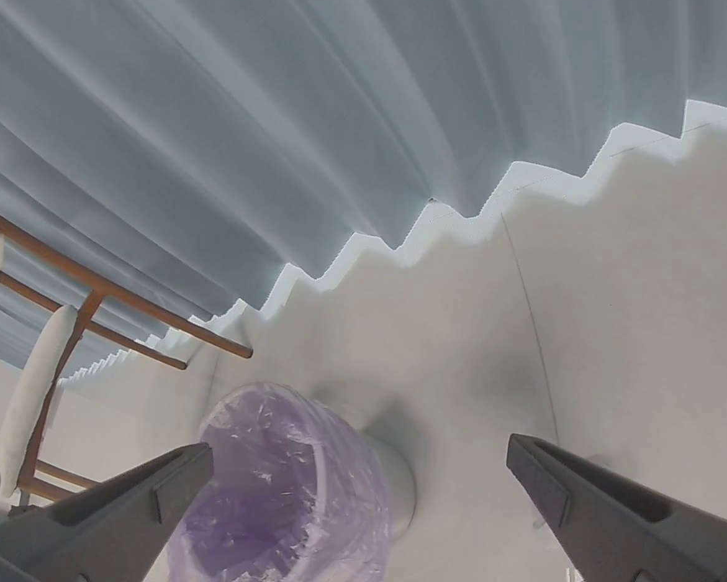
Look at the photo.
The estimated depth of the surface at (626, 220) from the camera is 0.417 metres.
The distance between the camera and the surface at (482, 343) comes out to 0.478 metres.
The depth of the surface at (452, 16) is 0.343 metres.
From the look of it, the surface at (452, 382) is 0.474 metres from the camera.
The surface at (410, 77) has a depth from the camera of 0.362 metres.
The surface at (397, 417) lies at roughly 0.493 metres from the camera.
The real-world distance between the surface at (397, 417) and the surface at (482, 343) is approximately 0.179 metres.
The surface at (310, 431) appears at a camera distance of 0.263 metres.
